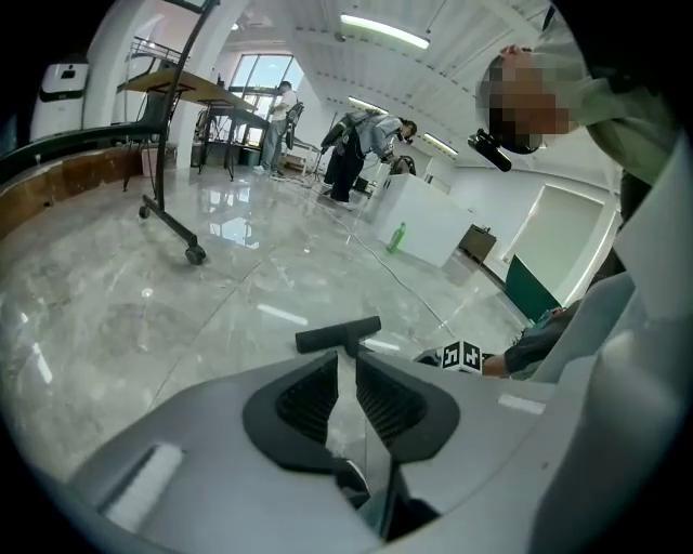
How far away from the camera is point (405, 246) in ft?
4.374

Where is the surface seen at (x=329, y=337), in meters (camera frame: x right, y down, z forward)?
(-0.039, 0.153, 0.394)

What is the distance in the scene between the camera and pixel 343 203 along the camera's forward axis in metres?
2.124

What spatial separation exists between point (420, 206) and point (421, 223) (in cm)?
14.2

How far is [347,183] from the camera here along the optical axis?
5.906 feet

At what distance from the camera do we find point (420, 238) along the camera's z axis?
1.288m

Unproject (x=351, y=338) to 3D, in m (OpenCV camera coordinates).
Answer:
(0.016, 0.162, 0.409)

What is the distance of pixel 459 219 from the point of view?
116.3cm

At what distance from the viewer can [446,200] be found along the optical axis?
1093 mm

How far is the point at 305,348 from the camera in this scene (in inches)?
14.03

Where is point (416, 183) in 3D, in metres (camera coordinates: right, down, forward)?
(0.519, -0.679, 1.046)

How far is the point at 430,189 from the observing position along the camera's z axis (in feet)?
3.484

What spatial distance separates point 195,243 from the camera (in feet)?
1.351

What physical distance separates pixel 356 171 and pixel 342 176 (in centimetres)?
18.0

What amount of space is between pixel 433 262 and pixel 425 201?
570mm
